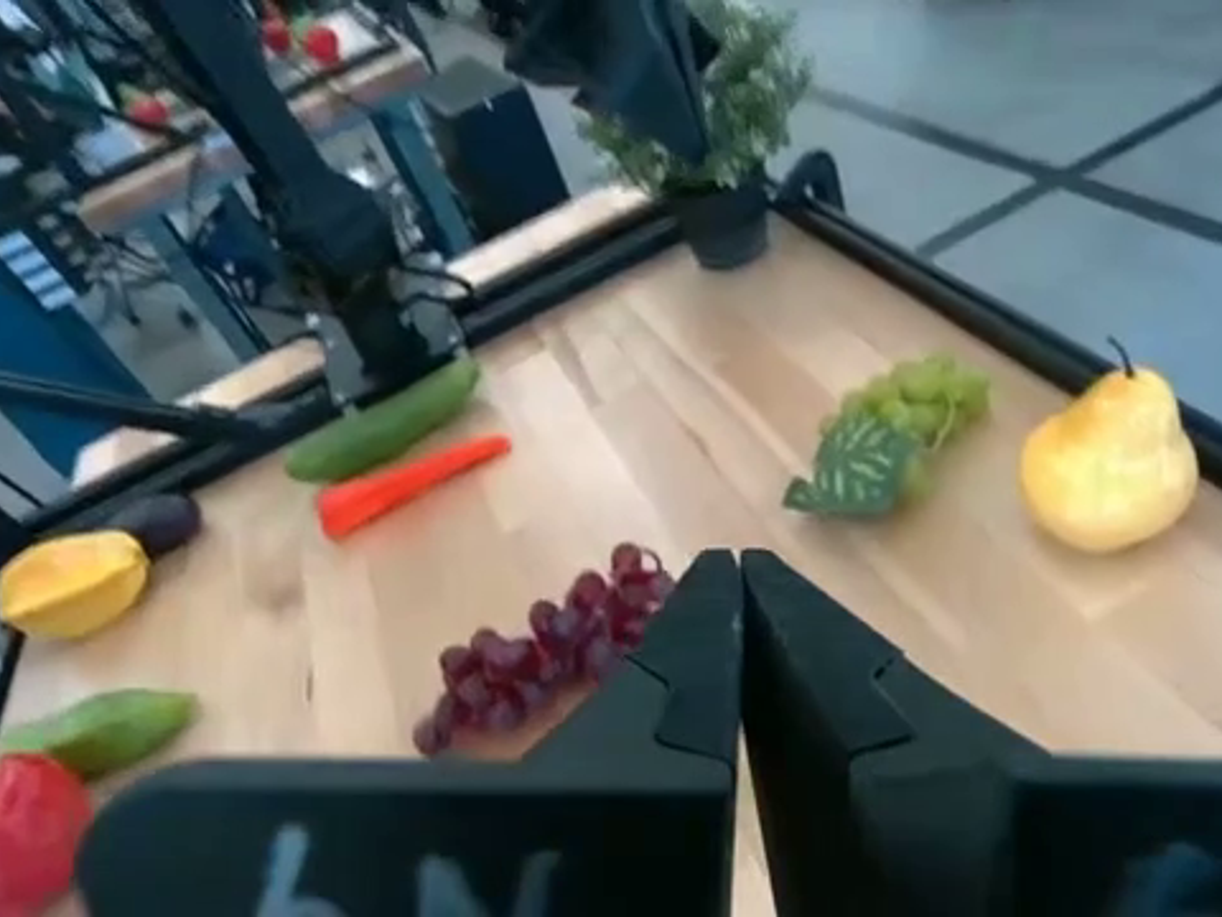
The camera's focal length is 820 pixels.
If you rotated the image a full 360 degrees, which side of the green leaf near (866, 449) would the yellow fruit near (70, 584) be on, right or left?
Left
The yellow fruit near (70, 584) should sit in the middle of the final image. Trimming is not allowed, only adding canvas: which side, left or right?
Left
